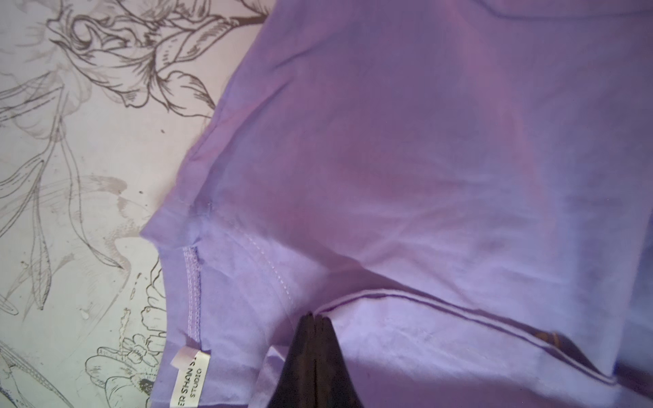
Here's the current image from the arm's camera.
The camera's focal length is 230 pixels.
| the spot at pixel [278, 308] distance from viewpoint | 124mm. |
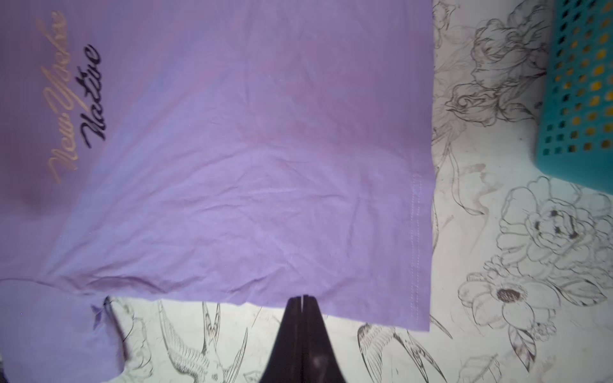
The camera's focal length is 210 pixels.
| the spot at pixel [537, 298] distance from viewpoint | 230mm. |
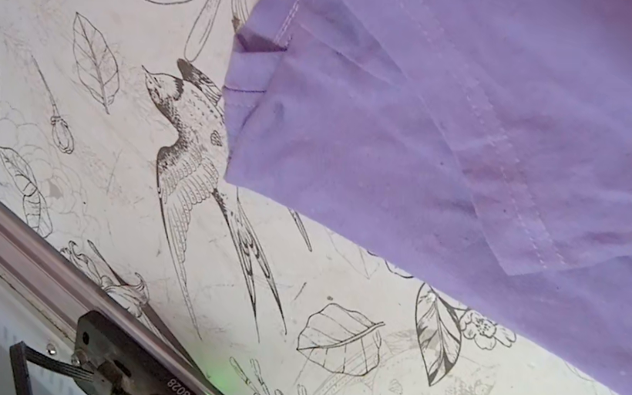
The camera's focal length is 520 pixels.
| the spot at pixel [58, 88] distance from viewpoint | 327mm. |
